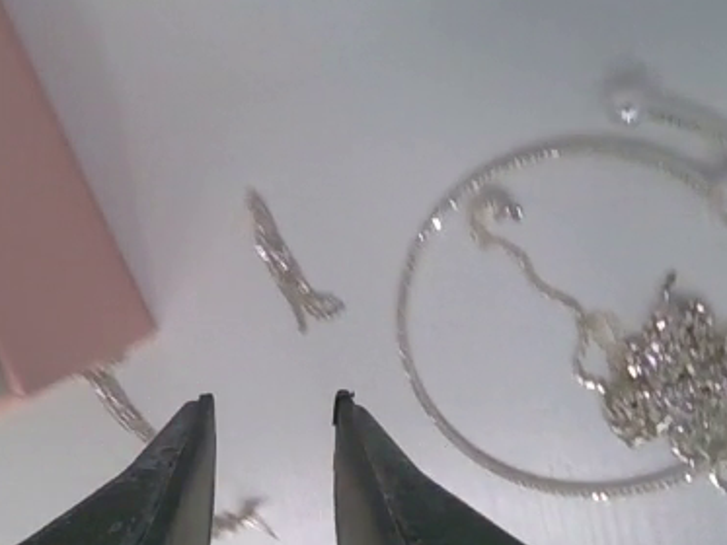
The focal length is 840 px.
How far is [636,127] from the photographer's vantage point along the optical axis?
23.9 cm

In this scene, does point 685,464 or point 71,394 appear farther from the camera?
point 71,394

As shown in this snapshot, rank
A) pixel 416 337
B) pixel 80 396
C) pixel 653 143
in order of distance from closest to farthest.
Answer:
pixel 653 143
pixel 416 337
pixel 80 396

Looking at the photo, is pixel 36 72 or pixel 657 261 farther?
pixel 36 72

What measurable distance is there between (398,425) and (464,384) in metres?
0.03

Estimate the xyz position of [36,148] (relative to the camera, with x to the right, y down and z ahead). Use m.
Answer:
(-0.101, -0.038, 0.253)

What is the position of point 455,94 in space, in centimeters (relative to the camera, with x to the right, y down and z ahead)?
(2.5, -5.1, 24.8)

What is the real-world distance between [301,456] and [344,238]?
7.3 centimetres

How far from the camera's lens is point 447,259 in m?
0.26

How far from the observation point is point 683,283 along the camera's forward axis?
0.24 m

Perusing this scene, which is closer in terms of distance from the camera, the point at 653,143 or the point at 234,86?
the point at 653,143

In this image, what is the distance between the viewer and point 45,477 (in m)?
0.29

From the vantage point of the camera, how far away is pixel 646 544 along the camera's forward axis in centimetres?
25.5

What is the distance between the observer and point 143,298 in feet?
0.90

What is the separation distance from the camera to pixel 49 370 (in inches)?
8.44

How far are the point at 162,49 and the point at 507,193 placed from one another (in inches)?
4.54

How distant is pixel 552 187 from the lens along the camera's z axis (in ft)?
0.81

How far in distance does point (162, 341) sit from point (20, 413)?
0.07 meters

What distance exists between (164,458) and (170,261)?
16.9 cm

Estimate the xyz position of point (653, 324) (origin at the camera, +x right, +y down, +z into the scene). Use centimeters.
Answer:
(8.1, 1.5, 24.6)

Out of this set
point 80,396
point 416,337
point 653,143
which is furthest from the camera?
point 80,396

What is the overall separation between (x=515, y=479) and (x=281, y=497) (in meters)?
0.08

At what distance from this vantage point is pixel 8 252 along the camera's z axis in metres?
0.22
